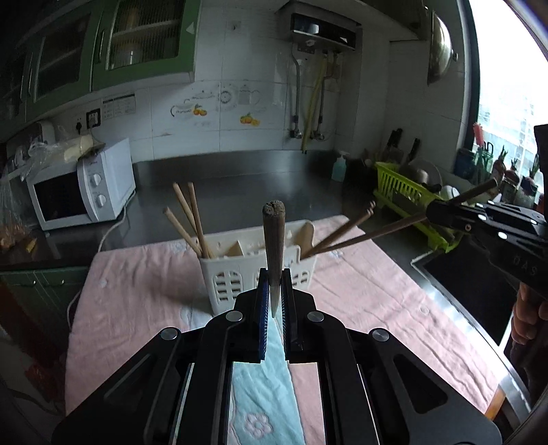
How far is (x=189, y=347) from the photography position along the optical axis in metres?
0.067

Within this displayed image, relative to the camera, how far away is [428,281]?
464 millimetres

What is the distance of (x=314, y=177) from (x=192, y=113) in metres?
0.701

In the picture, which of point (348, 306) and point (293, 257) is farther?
point (348, 306)

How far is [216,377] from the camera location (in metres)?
0.050

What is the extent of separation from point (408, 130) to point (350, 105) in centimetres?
34.5

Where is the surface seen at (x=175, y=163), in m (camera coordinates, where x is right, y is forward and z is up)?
(-0.481, 0.908, 0.278)

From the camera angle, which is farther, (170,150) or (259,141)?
(259,141)

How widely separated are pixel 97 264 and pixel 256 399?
49.5 centimetres

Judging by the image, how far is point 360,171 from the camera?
102.9 centimetres

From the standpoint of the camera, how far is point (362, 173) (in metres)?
1.020

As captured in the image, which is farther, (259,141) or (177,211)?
(259,141)

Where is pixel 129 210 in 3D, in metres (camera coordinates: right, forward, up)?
(-0.563, 0.671, 0.041)

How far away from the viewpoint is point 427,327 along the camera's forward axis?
319 millimetres

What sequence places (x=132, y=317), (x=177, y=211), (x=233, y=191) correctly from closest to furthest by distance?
1. (x=132, y=317)
2. (x=177, y=211)
3. (x=233, y=191)

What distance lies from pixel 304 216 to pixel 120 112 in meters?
0.952

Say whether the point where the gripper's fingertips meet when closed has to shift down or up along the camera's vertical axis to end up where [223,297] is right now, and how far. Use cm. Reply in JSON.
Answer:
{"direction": "down", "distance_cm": 9.0}

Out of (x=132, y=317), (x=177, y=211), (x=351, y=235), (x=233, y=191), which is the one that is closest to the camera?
(x=132, y=317)

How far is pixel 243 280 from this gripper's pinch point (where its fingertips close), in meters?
0.197

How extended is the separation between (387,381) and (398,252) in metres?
0.632

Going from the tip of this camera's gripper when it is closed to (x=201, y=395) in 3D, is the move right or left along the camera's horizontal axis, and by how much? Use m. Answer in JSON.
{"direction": "left", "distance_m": 0.021}

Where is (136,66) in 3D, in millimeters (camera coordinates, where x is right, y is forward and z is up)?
(-434, 412, 482)

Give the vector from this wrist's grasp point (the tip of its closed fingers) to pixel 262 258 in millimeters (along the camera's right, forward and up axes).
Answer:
(-20, 167, -18)

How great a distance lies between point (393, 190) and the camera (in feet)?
2.318

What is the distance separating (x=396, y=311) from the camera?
0.362m

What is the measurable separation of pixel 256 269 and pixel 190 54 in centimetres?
65.6

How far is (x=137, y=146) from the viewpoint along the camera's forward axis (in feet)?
2.623
